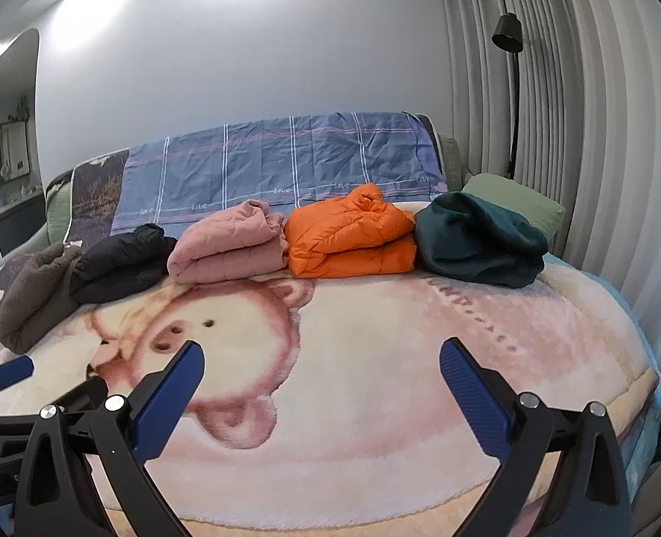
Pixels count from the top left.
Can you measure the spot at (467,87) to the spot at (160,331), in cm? 171.5 cm
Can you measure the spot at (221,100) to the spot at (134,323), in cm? 122.3 cm
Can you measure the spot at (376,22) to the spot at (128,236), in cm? 157.2 cm
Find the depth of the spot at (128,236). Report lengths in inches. 18.8 in
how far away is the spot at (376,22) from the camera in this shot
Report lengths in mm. 1104 mm
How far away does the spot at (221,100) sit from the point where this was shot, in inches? 45.9 in
